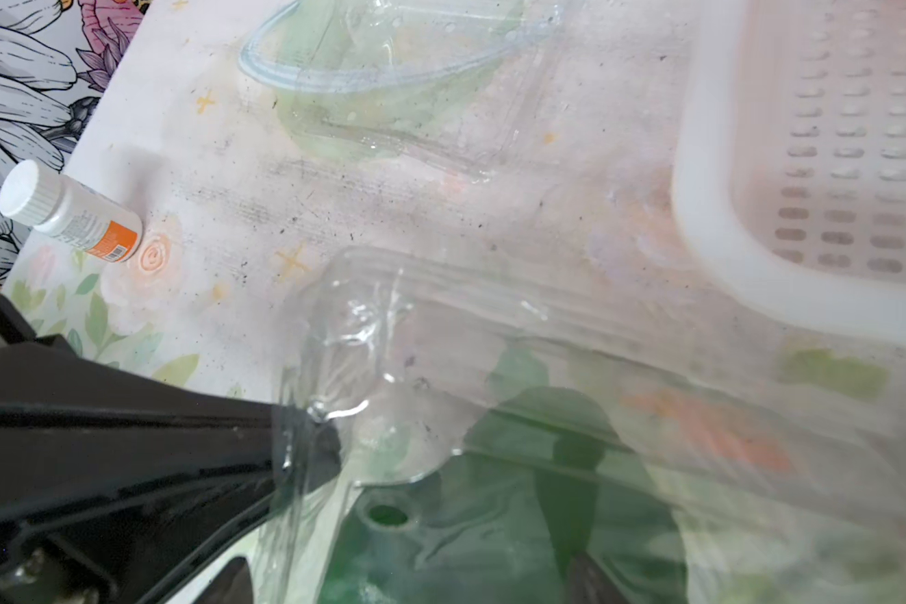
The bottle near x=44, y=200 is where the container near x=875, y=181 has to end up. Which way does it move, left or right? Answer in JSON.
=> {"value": "left"}
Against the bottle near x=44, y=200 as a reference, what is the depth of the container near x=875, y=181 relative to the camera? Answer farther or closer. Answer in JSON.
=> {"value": "closer"}
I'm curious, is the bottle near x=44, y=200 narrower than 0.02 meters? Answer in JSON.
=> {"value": false}
